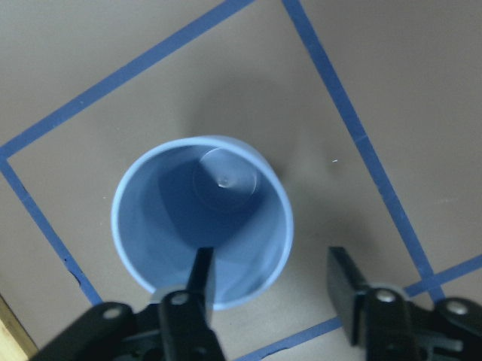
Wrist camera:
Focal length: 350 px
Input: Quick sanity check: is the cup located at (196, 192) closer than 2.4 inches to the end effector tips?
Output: No.
